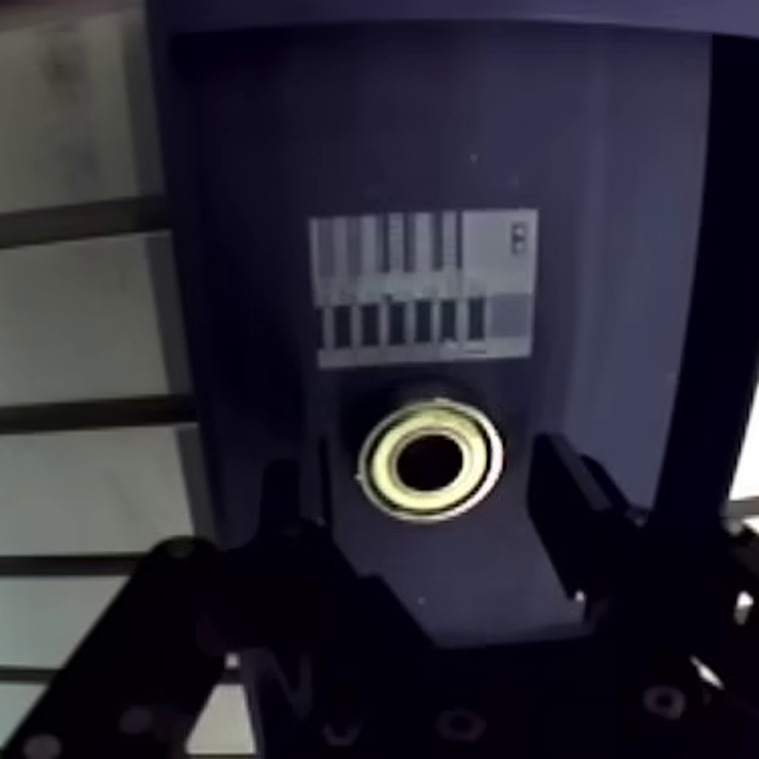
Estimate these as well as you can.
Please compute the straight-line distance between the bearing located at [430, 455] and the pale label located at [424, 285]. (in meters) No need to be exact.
0.04
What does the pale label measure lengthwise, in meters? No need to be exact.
0.05
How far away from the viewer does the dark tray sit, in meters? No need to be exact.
0.16
